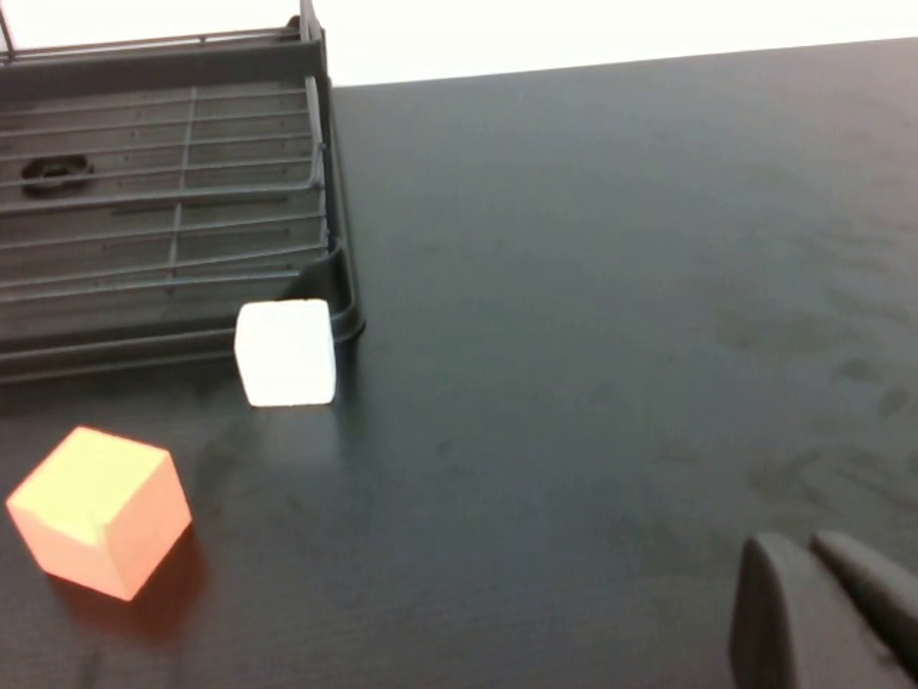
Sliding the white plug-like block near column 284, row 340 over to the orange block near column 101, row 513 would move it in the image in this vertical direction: down.
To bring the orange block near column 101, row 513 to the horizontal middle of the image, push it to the right.
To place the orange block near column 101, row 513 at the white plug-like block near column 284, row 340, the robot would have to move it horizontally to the right in the image.
